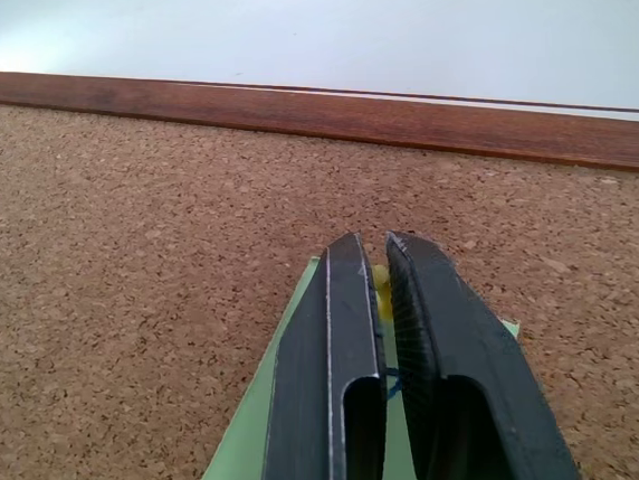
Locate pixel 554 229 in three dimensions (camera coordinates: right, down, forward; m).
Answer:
(0.061, -0.003, 0.112)

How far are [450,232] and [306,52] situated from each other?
4.06 inches

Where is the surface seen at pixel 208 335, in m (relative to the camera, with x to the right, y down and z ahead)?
(-0.028, 0.024, 0.113)

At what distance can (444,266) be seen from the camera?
80 mm

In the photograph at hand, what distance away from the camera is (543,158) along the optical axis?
0.123 m

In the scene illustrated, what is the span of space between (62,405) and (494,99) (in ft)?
0.511

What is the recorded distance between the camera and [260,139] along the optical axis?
148mm

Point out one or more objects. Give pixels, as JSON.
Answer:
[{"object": "yellow pushpin", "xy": [381, 288]}]

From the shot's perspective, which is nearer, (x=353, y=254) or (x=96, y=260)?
(x=353, y=254)

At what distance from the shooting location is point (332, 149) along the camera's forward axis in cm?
14.0

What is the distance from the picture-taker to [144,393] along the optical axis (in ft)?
0.354

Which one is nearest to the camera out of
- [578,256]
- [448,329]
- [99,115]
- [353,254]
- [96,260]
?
[448,329]

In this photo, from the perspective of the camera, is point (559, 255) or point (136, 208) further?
point (136, 208)

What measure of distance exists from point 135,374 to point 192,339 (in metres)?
0.016

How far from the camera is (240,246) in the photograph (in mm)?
126

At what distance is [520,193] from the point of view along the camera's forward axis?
120 millimetres

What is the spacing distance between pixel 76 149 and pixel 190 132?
0.150 ft

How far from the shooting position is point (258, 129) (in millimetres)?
150
